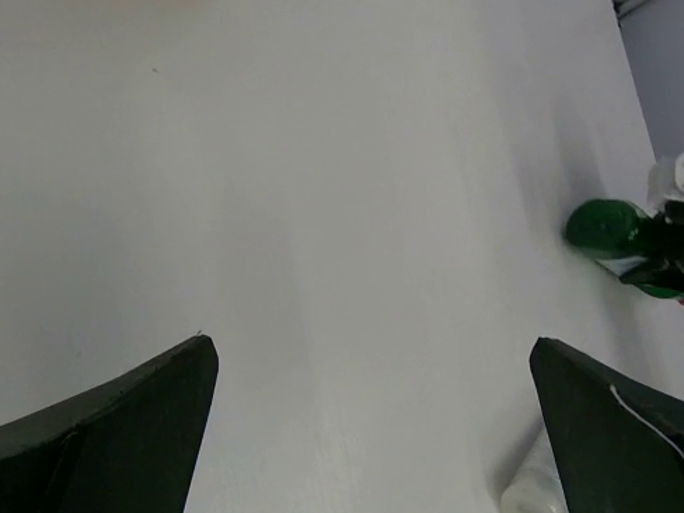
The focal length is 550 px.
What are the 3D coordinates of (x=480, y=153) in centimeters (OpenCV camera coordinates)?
(13.2, -9.8, 51.6)

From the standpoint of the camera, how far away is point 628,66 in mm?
787

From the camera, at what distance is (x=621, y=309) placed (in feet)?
1.943

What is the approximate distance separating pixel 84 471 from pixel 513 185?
0.506 metres

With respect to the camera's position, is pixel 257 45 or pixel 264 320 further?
pixel 257 45

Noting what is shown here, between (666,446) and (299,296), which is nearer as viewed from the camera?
(666,446)

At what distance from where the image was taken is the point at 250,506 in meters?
0.305

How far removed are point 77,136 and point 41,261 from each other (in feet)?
0.242

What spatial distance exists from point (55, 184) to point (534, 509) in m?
0.378

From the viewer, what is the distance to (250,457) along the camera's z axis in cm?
31.3

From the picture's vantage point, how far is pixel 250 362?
0.330m

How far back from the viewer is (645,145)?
0.748 m

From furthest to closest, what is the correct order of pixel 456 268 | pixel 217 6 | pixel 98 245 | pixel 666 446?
pixel 456 268
pixel 217 6
pixel 98 245
pixel 666 446

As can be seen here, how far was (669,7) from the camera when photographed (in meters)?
0.822

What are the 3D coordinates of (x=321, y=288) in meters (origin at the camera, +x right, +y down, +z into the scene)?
(-0.013, 0.022, 0.373)

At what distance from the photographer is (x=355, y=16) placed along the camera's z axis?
18.44 inches

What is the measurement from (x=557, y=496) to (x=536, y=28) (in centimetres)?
52.8

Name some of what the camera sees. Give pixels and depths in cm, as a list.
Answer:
- green bottle (603,226): 51.8 cm
